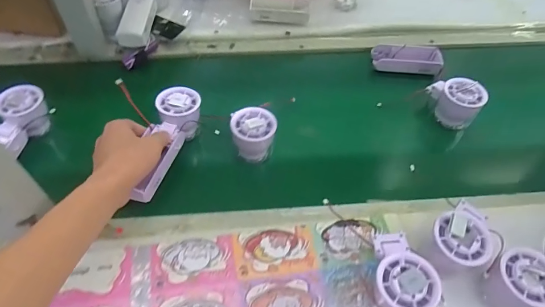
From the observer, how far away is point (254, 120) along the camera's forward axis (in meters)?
0.486

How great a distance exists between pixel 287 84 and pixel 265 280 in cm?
32.4

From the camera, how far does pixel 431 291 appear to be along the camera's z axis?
356 millimetres

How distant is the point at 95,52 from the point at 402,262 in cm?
54.3

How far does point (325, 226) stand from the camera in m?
0.440

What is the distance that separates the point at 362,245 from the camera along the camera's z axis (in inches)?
16.92

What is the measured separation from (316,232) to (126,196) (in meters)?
0.215

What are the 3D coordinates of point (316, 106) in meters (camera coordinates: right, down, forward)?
(0.068, -0.071, 0.578)

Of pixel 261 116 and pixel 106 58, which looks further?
pixel 106 58

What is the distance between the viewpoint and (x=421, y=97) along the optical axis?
1.922 feet

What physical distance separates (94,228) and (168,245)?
0.316 feet

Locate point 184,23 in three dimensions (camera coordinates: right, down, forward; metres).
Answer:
(-0.155, -0.230, 0.661)

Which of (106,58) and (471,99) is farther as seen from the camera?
(106,58)

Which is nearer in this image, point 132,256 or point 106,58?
point 132,256

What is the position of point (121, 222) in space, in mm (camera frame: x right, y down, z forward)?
(-177, 81, 430)

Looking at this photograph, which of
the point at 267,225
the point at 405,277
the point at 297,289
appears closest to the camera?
the point at 405,277

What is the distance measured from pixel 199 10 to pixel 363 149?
38.6 cm

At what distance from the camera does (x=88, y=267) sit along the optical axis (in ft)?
1.269

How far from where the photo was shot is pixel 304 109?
0.573 meters

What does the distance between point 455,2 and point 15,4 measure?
791 mm

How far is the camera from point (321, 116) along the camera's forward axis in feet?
1.874

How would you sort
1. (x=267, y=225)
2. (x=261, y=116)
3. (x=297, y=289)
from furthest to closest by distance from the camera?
(x=261, y=116)
(x=267, y=225)
(x=297, y=289)

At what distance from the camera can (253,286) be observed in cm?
39.5
